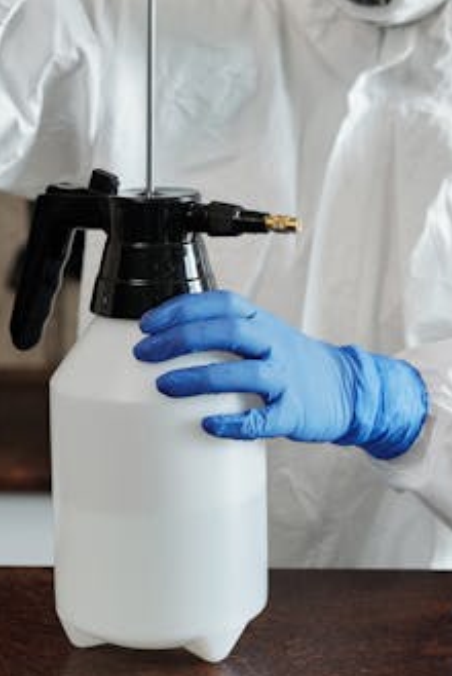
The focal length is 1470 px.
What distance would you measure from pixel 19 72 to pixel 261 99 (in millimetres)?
227

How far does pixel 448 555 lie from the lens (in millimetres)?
1298

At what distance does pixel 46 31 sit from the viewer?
1.26 meters

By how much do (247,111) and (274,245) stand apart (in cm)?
14

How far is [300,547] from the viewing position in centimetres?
131

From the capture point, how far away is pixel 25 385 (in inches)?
101

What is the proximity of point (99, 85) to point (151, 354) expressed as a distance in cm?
56

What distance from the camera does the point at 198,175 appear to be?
4.37 ft

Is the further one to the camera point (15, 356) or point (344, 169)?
point (15, 356)

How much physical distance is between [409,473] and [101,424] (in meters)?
0.29

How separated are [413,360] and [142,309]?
0.91 feet

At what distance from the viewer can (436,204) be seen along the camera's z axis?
4.17 feet

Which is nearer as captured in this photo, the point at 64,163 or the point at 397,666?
the point at 397,666

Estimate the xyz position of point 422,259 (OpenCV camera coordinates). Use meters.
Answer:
(0.17, -0.07, 1.27)

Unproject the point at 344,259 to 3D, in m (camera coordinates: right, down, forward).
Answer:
(0.11, -0.07, 1.31)

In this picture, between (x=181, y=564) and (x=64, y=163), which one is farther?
(x=64, y=163)

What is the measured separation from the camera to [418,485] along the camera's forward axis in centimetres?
102

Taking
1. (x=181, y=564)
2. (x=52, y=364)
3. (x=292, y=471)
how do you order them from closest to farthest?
(x=181, y=564)
(x=292, y=471)
(x=52, y=364)

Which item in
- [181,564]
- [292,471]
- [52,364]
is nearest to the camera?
[181,564]

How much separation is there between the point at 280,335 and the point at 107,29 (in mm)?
524

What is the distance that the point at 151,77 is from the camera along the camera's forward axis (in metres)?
0.85

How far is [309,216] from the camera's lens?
1316 mm

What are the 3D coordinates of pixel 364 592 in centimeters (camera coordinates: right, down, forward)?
(9, 17, 99)
